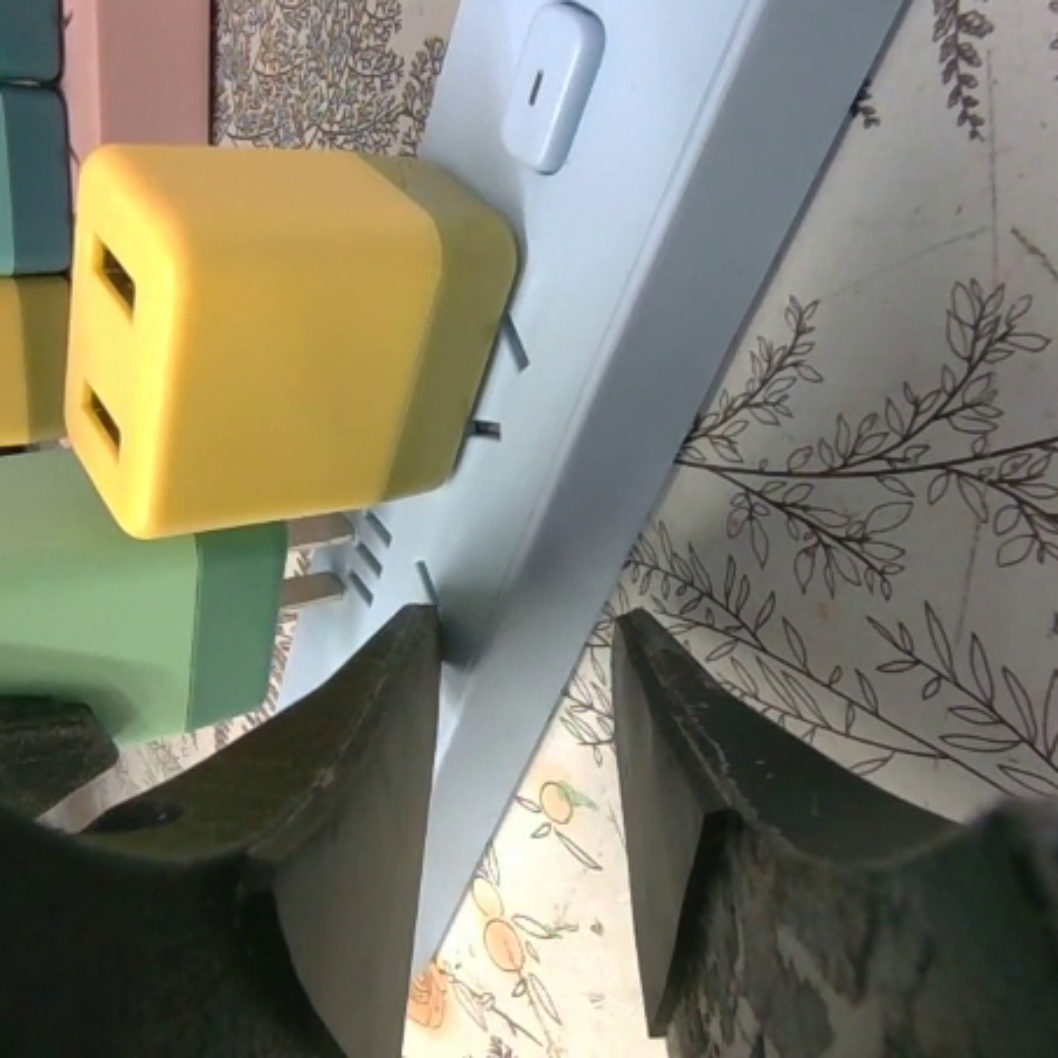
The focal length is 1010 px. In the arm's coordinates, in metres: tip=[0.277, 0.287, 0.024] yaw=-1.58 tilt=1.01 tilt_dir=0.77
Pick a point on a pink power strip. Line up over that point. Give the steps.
Pink power strip: at (134, 43)
Going straight down, the gripper lands at: (527, 633)
Offset right in the picture ≈ -0.123 m
Offset up in the picture ≈ 0.101 m
Picture right, in the arm's axes = (cos(yaw), sin(yaw)) = (cos(-1.58), sin(-1.58)) = (-0.009, -1.000)
Picture up, in the arm's axes = (-sin(yaw), cos(yaw)) = (1.000, -0.009)
Move = offset right × picture right + offset up × picture up = -0.123 × (-0.009, -1.000) + 0.101 × (1.000, -0.009) = (0.102, 0.122) m
Target = tip + move = (0.277, 0.287) + (0.102, 0.122) = (0.379, 0.409) m
Distance to move = √(0.102² + 0.122²) = 0.159 m
Lined up before moving (within 0.02 m)? 0.159 ≥ 0.02, so no
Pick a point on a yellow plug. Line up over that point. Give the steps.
Yellow plug: at (293, 276)
Going straight down, the gripper lands at: (527, 633)
Offset right in the picture ≈ 0.012 m (measured parallel to the ground, though from here the point appears left of the landing spot)
Offset up in the picture ≈ 0.051 m
Picture right, in the arm's axes = (cos(yaw), sin(yaw)) = (cos(-1.58), sin(-1.58)) = (-0.009, -1.000)
Picture up, in the arm's axes = (-sin(yaw), cos(yaw)) = (1.000, -0.009)
Move = offset right × picture right + offset up × picture up = 0.012 × (-0.009, -1.000) + 0.051 × (1.000, -0.009) = (0.051, -0.012) m
Target = tip + move = (0.277, 0.287) + (0.051, -0.012) = (0.328, 0.275) m
Distance to move = √(0.051² + (-0.012)²) = 0.052 m
Lined up before moving (within 0.02 m)? 0.052 ≥ 0.02, so no
